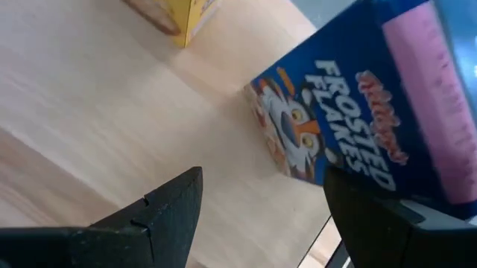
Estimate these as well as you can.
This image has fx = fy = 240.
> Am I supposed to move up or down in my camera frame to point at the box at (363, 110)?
Direction: up.
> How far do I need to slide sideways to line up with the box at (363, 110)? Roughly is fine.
3 centimeters right, approximately.
